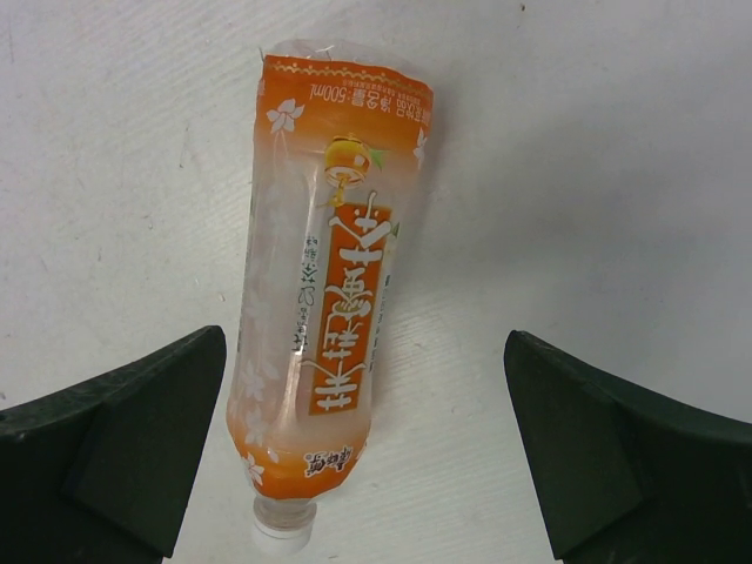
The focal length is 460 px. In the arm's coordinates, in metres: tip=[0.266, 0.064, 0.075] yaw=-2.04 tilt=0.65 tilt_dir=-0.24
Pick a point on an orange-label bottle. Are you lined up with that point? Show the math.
Orange-label bottle: at (329, 294)
Going straight down, the gripper lands at: (376, 315)
Gap right in the image ≈ -0.015 m
Gap up in the image ≈ 0.010 m
Image right, in the arm's axes = (cos(yaw), sin(yaw)) = (cos(-2.04), sin(-2.04)) = (-0.452, -0.892)
Image up, in the arm's axes = (-sin(yaw), cos(yaw)) = (0.892, -0.452)
Move = gap right * image right + gap up * image up = -0.015 * (-0.452, -0.892) + 0.010 * (0.892, -0.452) = (0.016, 0.009) m
New position = tip + move = (0.266, 0.064) + (0.016, 0.009) = (0.282, 0.073) m
Distance to move = sqrt(0.016^2 + 0.009^2) = 0.018 m
Lined up (within 0.02 m)? 0.018 < 0.02, so yes
